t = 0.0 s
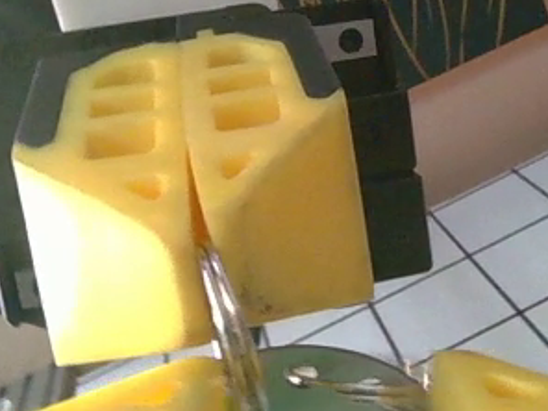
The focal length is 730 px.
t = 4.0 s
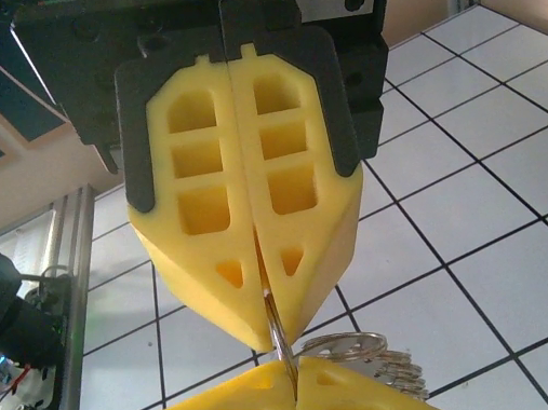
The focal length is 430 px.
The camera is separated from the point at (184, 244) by nine centimetres.
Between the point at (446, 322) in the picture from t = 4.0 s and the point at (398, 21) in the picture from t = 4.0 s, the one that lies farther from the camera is the point at (398, 21) in the picture from t = 4.0 s.
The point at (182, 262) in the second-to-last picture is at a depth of nine centimetres.
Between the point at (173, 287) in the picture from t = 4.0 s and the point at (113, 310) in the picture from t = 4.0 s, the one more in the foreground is the point at (173, 287) in the picture from t = 4.0 s.
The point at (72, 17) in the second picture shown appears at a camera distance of eleven centimetres.
